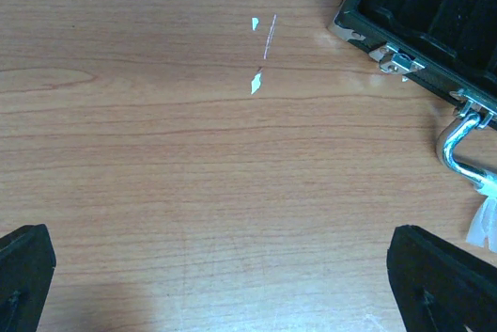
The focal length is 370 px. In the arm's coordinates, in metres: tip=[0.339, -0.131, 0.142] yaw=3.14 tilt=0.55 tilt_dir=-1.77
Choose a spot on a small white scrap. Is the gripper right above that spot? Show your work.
Small white scrap: at (256, 83)
Spot straight below the gripper: (196, 194)
Gap right in the picture ~ 0.037 m
Gap up in the picture ~ 0.069 m
Picture right, in the arm's axes = (cos(yaw), sin(yaw)) = (cos(3.14), sin(3.14)) = (-1.000, 0.002)
Picture up, in the arm's axes = (-sin(yaw), cos(yaw)) = (-0.002, -1.000)
Move = gap right * picture right + gap up * picture up = 0.037 * (-1.000, 0.002) + 0.069 * (-0.002, -1.000) = (-0.037, -0.069) m
Target = tip + move = (0.339, -0.131) + (-0.037, -0.069) = (0.302, -0.200) m
Length of the move = sqrt((-0.037)**2 + (-0.069)**2) = 0.078 m
Lined up (within 0.02 m)? 0.078 >= 0.02, so no
